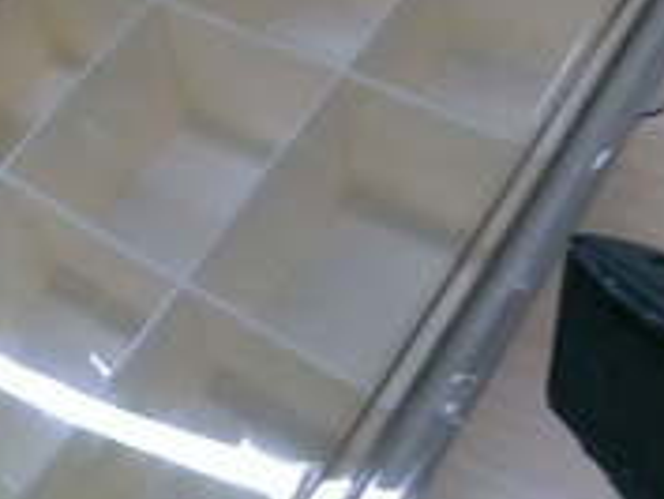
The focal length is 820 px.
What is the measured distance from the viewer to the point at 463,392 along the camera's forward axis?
121mm

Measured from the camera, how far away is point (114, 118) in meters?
0.214

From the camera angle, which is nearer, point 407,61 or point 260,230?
point 260,230

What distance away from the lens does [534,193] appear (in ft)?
0.440

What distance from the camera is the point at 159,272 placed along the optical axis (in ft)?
0.558

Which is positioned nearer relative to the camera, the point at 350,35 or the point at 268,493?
the point at 268,493

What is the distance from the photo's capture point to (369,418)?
0.117 metres

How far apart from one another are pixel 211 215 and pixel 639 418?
15.8 centimetres

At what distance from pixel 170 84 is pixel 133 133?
0.018 m

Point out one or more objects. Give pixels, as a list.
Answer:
- lid (16,118)

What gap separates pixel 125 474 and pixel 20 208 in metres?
0.070

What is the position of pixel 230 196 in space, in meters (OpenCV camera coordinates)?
(-0.029, -0.015, 0.232)

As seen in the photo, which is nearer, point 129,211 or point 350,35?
point 129,211

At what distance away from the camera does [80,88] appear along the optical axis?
19.7cm

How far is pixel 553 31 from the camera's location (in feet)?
0.764

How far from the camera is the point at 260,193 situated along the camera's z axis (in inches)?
7.32

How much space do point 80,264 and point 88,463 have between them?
0.059 meters

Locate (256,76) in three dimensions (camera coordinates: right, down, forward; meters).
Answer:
(-0.020, -0.045, 0.213)
